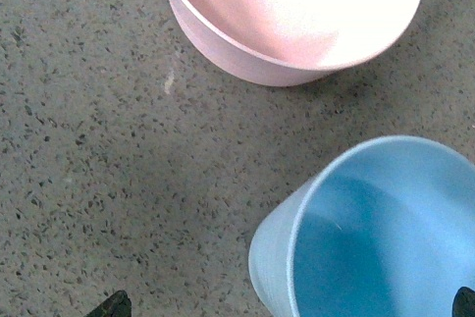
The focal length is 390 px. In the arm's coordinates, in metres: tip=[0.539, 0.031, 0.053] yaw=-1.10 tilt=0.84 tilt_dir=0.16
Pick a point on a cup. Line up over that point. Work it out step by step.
Cup: at (361, 261)
Spot straight below the gripper: (289, 300)
Error right in the image ≈ 0.065 m
Error up in the image ≈ 0.022 m
Image right, in the arm's axes = (cos(yaw), sin(yaw)) = (cos(-1.10), sin(-1.10)) = (0.454, -0.891)
Image up, in the arm's axes = (-sin(yaw), cos(yaw)) = (0.891, 0.454)
Move = error right × image right + error up × image up = 0.065 × (0.454, -0.891) + 0.022 × (0.891, 0.454) = (0.049, -0.048) m
Target = tip + move = (0.539, 0.031) + (0.049, -0.048) = (0.588, -0.017) m
Distance to move = √(0.049² + (-0.048)²) = 0.069 m
Already lined up (within 0.02 m)? 0.069 ≥ 0.02, so no
